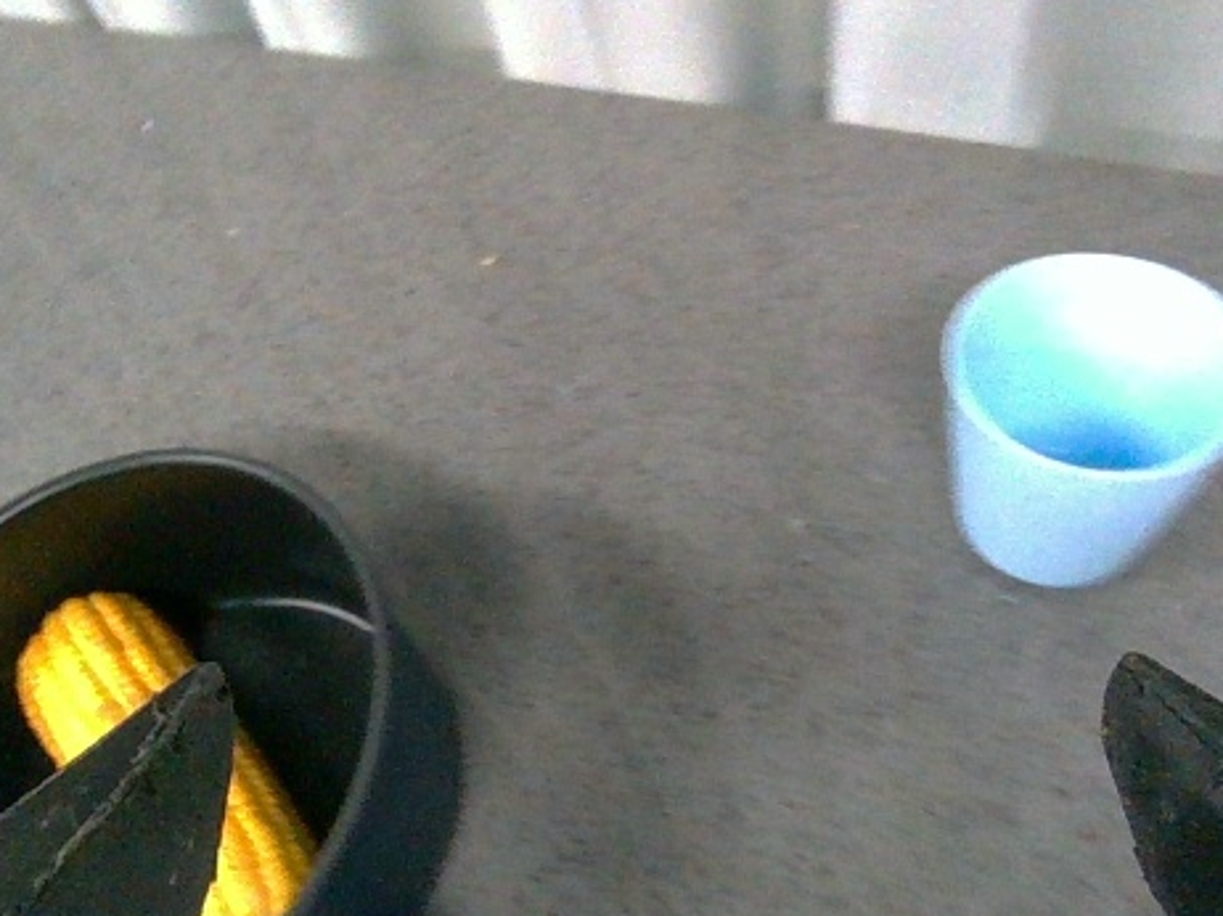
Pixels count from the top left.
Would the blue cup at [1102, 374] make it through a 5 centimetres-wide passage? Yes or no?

no

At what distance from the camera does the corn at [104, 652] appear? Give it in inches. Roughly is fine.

13 inches

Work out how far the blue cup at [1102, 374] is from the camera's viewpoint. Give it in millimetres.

314 millimetres

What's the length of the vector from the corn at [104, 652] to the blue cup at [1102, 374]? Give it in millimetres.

318 millimetres

